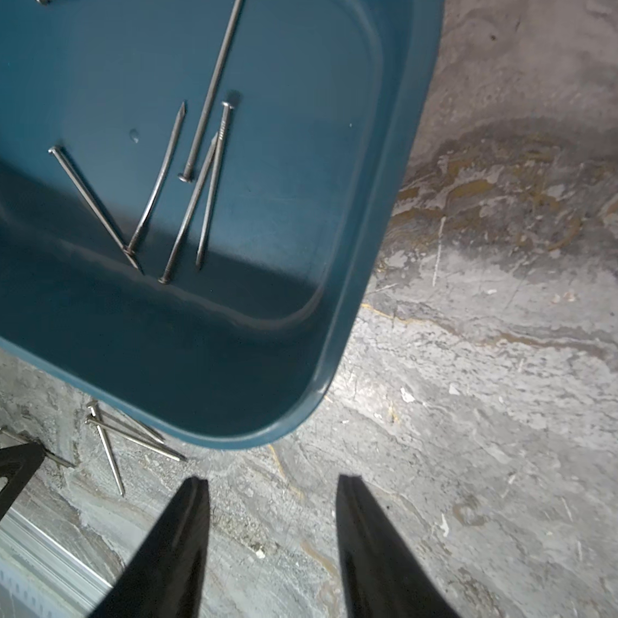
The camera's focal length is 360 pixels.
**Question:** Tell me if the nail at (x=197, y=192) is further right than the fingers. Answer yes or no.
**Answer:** no

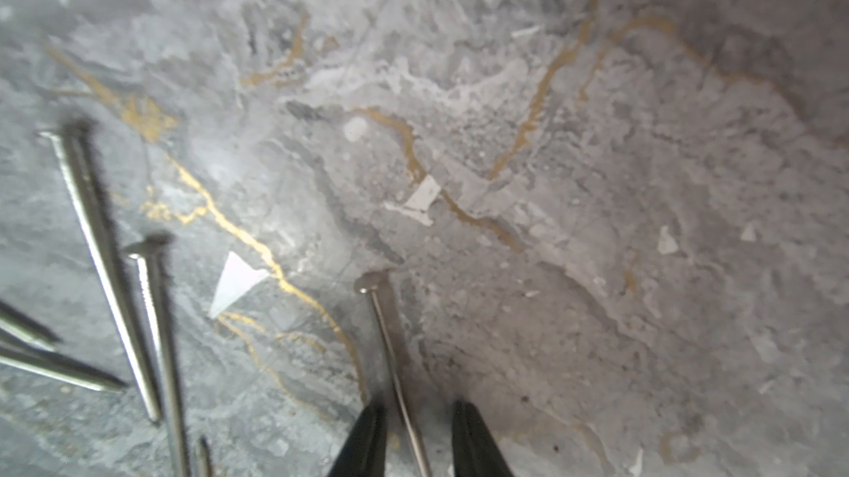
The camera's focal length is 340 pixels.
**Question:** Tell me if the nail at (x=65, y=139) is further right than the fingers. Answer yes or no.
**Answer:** no

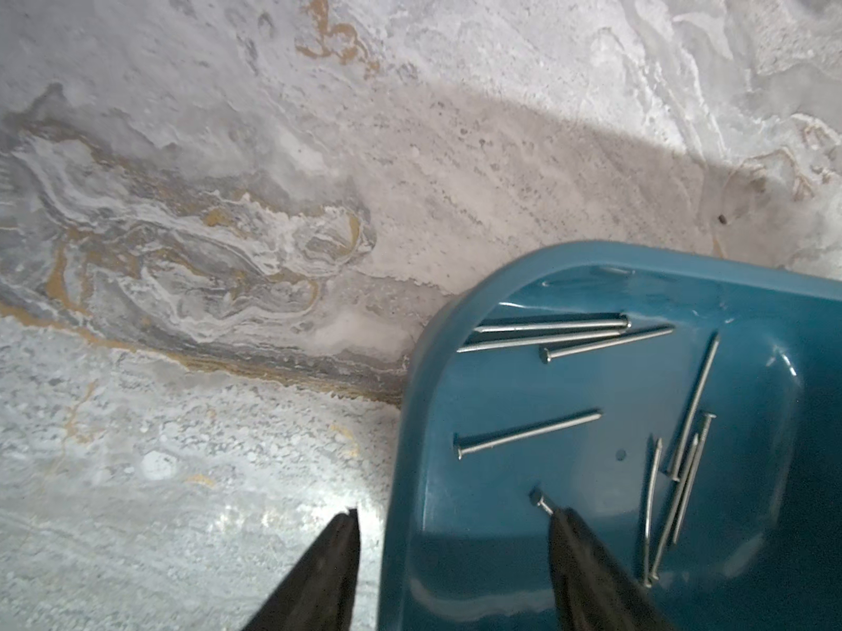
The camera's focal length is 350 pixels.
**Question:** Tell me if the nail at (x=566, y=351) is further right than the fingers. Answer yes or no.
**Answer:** yes

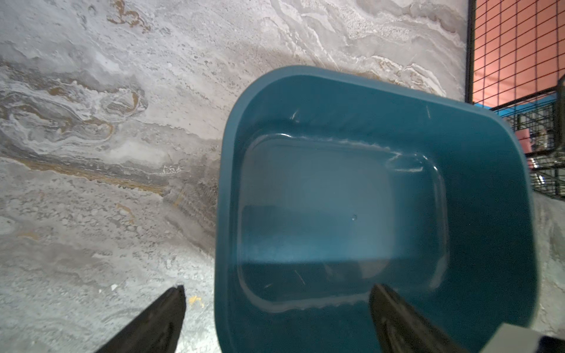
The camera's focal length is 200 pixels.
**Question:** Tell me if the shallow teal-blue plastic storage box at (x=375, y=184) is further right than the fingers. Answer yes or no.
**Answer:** yes

